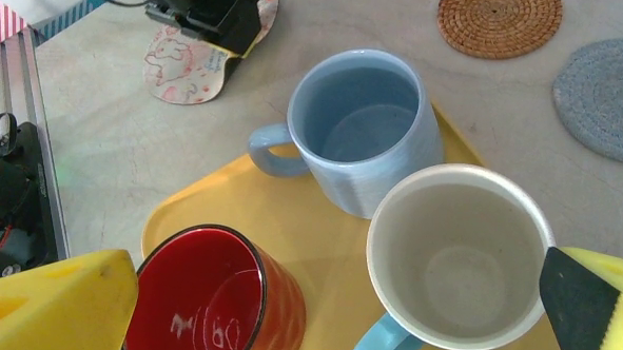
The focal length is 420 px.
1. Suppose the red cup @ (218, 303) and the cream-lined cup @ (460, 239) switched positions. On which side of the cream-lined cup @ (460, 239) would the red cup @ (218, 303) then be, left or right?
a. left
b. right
b
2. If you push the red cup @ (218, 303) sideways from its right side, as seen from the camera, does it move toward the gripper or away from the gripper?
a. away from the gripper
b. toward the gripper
a
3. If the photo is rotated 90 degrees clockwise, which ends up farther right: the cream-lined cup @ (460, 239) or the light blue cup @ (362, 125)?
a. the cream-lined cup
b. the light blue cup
b
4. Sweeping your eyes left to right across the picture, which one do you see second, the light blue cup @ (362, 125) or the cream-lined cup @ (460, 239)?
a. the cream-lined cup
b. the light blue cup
a
